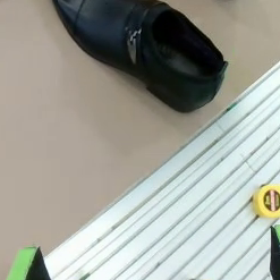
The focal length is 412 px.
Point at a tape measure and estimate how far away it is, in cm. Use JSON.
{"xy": [270, 200], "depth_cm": 70.6}
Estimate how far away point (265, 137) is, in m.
0.758
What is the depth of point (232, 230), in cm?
68.9
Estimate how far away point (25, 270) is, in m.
0.123
